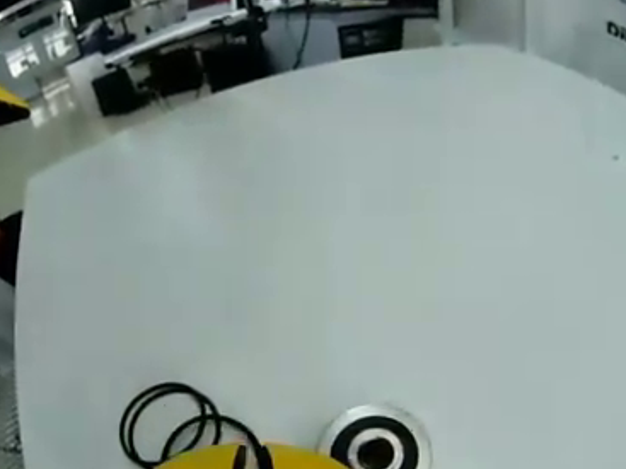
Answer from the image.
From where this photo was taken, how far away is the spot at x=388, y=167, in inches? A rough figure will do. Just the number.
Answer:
12
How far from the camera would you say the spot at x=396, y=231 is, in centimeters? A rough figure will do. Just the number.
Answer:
23
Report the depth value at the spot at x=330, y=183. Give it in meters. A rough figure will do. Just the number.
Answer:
0.28
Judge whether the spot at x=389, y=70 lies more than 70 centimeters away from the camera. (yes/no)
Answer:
No
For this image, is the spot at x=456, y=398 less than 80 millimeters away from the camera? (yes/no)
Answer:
No
